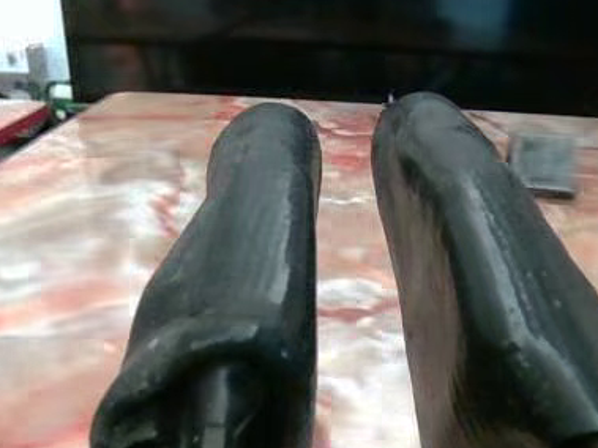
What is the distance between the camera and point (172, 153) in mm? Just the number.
659

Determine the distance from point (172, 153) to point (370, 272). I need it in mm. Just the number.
306

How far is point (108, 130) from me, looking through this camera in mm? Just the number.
734

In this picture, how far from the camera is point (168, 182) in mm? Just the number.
582

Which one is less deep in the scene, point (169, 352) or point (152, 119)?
point (169, 352)

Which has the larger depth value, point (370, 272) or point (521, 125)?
point (521, 125)

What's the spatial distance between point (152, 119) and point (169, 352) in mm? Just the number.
747

